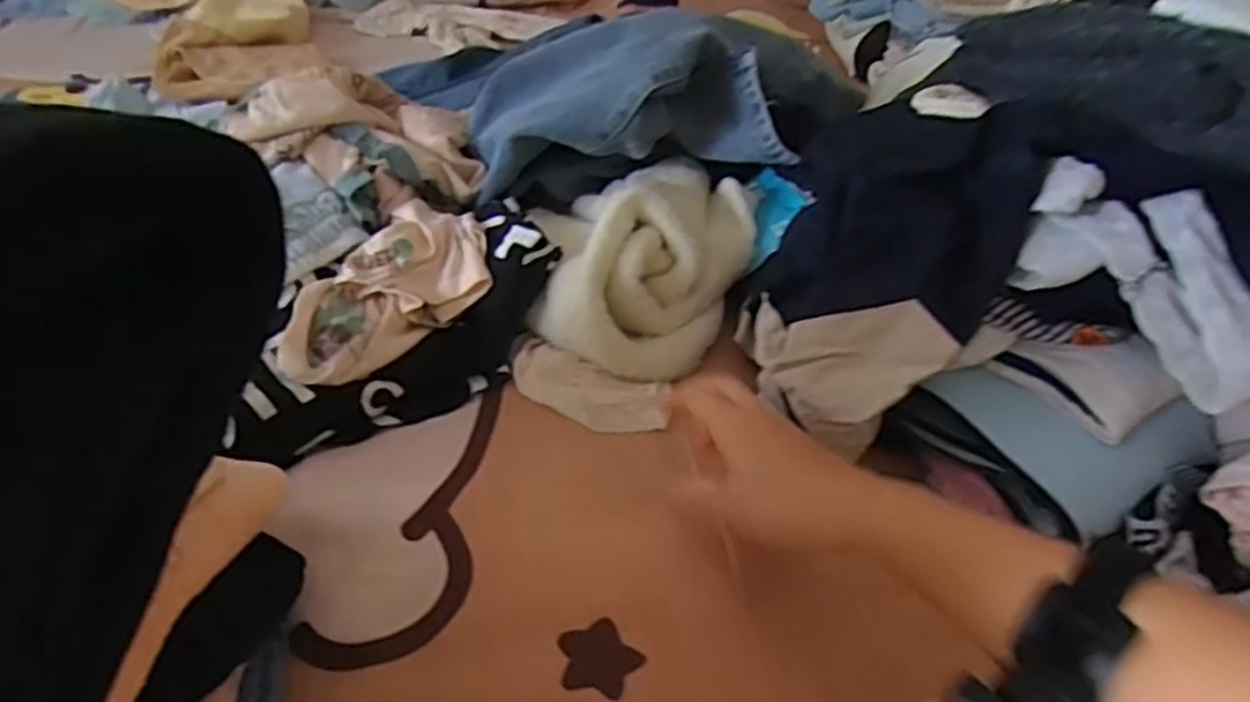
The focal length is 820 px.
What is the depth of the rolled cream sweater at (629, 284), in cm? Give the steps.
Edge pixels: (528, 217), (754, 217)
True span ~ 18.5 cm
Span in the image = 754 - 528 = 226 px
Depth = focal length * true span / span in the image = 820 * 18.5 / 226 = 67.1 cm
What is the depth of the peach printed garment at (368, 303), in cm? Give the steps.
Edge pixels: (284, 378), (476, 221)
True span ~ 17.6 cm
Span in the image = sqrt((476 - 284)**2 + (378 - 221)**2) = 248 px
Depth = focal length * true span / span in the image = 820 * 17.6 / 248 = 58.2 cm
